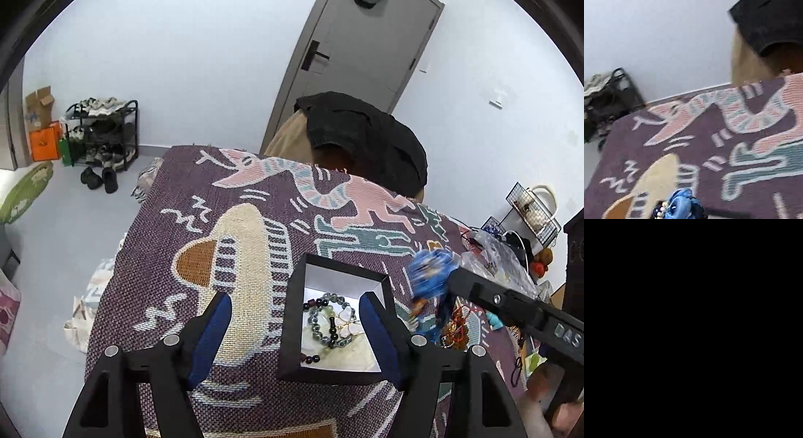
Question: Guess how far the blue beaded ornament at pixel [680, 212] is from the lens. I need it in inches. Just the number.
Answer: 4.4

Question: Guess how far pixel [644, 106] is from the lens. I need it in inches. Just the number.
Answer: 81.9

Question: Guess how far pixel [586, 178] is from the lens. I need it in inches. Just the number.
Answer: 67.6

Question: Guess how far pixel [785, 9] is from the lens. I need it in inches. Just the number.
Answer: 20.6

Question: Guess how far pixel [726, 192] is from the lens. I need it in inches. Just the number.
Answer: 11.8

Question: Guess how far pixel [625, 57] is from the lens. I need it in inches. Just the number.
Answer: 72.5

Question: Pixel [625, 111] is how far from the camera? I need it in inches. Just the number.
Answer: 73.6

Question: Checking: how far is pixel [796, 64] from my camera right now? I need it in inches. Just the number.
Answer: 21.9

